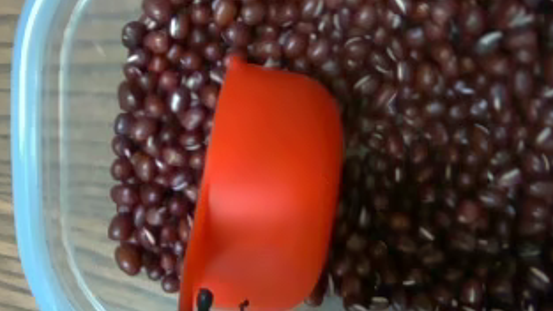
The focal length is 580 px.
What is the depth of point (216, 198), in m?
0.119
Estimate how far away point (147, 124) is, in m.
0.160
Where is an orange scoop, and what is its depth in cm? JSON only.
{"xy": [272, 161], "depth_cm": 12.0}
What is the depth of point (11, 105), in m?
0.218
